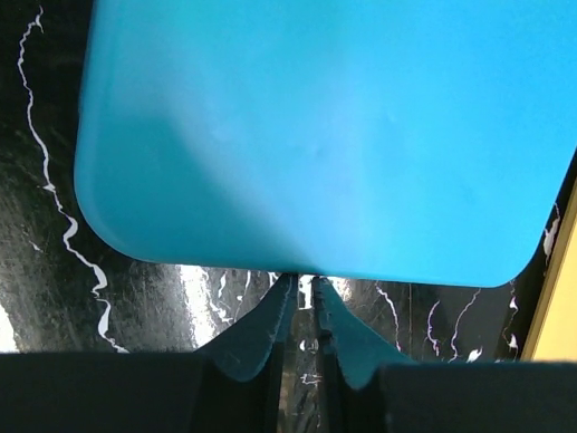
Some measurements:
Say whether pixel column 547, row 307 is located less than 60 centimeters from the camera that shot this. Yes
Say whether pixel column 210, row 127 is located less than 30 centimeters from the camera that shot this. Yes
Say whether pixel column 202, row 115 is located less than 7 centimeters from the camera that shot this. No
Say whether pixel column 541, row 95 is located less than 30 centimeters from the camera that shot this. Yes
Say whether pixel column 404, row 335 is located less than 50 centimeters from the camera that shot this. Yes
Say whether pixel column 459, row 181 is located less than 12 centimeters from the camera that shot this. No
